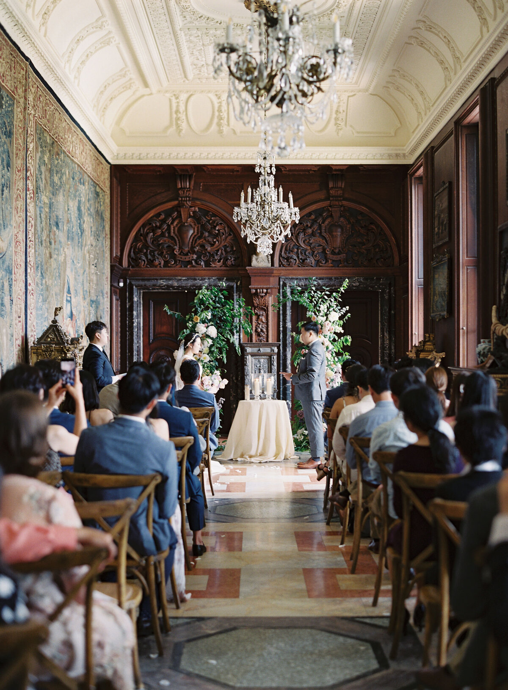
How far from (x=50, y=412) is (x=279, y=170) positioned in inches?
300

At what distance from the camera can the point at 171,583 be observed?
11.6 ft

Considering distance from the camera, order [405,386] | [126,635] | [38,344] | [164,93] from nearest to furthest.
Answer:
[126,635], [405,386], [38,344], [164,93]

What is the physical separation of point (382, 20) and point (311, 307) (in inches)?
158

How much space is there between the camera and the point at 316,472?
732 cm

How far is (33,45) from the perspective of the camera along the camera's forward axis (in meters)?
6.20

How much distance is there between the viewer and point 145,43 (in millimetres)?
7922

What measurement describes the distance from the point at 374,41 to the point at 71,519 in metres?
7.56

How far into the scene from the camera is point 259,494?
256 inches

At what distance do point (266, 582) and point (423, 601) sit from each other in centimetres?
163

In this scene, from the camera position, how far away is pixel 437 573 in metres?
2.60

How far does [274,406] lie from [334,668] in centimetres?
549

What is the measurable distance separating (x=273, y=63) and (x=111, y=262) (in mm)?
6514

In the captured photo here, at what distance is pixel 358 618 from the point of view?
345 cm

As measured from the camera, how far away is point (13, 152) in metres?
5.76

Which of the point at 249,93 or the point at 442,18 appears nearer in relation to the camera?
the point at 249,93

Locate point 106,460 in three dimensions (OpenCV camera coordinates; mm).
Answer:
(-681, 534, 2934)

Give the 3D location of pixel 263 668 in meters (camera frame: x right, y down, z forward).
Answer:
(0.05, 1.47, 2.88)

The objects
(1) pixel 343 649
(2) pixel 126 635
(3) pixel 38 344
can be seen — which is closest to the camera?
(2) pixel 126 635

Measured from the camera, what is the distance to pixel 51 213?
7.01 metres

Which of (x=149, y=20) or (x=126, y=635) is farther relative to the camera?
(x=149, y=20)

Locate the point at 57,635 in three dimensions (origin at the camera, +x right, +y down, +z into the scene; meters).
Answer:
(-0.63, 0.93, 2.04)

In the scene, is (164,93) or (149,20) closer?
(149,20)
